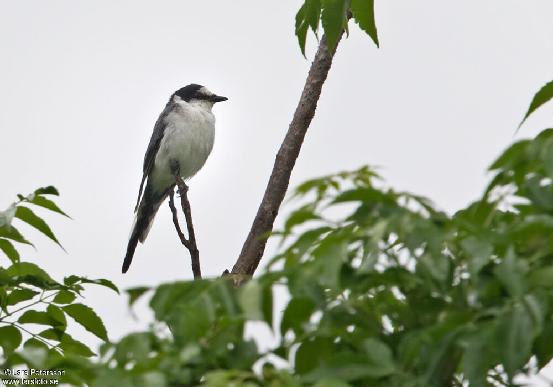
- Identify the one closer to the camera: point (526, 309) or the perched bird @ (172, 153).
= point (526, 309)
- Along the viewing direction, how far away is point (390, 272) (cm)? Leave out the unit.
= 41.4
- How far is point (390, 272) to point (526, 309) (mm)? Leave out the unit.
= 54
